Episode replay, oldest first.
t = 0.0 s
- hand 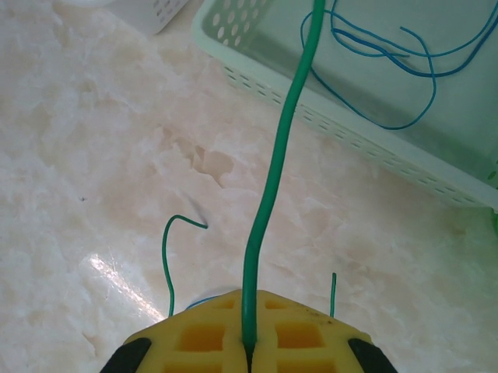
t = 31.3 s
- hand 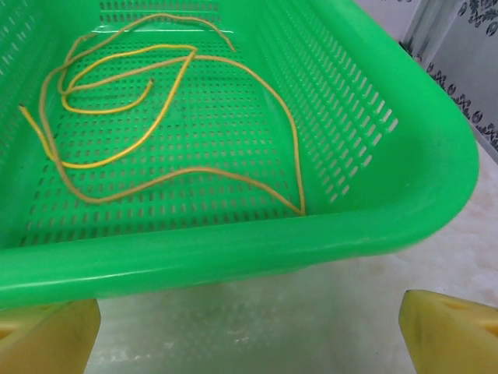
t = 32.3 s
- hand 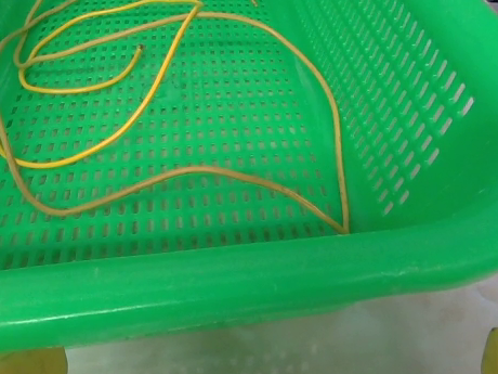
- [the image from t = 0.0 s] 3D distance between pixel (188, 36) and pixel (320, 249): 23.5 centimetres
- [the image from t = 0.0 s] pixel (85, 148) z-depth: 29.0 centimetres
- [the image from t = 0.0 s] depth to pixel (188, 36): 29.5 centimetres
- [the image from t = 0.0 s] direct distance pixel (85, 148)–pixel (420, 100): 31.0 centimetres
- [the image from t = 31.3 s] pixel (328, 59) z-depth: 20.0 centimetres
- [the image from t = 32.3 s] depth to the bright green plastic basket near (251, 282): 8.0 centimetres
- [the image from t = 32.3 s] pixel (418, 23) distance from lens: 16.9 centimetres
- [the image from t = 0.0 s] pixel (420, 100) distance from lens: 26.8 centimetres
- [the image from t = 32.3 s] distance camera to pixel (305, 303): 8.1 centimetres
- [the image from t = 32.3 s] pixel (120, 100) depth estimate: 26.1 centimetres
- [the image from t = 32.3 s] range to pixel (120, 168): 22.3 centimetres
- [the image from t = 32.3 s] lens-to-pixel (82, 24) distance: 31.1 centimetres
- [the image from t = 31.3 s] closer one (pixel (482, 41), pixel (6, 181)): pixel (6, 181)
